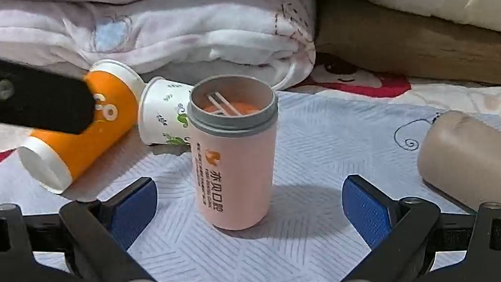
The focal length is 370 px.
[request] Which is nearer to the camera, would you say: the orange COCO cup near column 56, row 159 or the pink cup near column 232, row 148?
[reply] The pink cup is the nearer one.
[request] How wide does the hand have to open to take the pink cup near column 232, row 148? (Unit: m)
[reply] It measures about 0.056 metres.
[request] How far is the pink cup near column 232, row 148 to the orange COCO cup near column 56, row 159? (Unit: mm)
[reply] About 169 millimetres apart.
